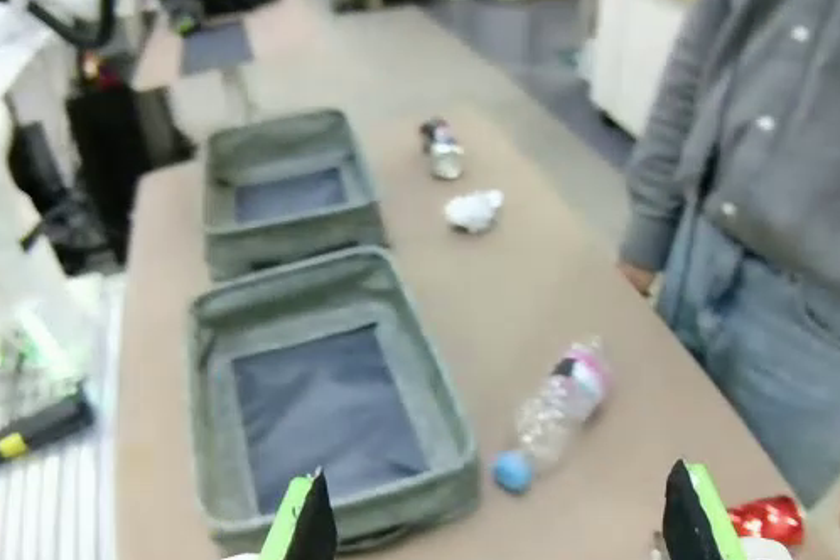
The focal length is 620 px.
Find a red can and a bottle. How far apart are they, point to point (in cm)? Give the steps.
Red can: at (775, 518), depth ≈ 42.9 cm
Bottle: at (576, 385), depth ≈ 53.6 cm
Offset in the image plane ≈ 17.9 cm
Depth offset = 53.6 - 42.9 = 10.7 cm
Straight-line distance = √(offset in the image plane² + depth offset²) = √(17.9² + 10.7²) = 20.9 cm
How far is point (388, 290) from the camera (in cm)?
65.7
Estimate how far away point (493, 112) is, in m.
3.184
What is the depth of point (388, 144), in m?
0.984
